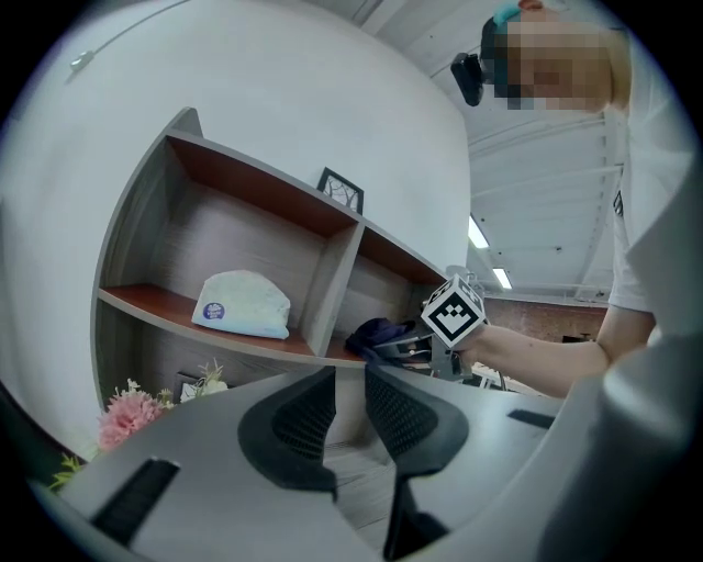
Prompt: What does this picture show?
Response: A fisheye view past a gripper's dark jaws shows a shelving unit against a white wall, with a person in a white shirt on the right holding a device with a black-and-white marker cube.

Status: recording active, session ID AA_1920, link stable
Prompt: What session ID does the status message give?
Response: AA_1920

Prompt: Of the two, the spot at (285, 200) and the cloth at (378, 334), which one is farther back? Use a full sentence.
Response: Seen from the camera, of the spot at (285, 200) and the cloth at (378, 334) the further one is the cloth at (378, 334).

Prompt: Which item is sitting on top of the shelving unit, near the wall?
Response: A dark-framed picture of branches is on top of the shelving unit.

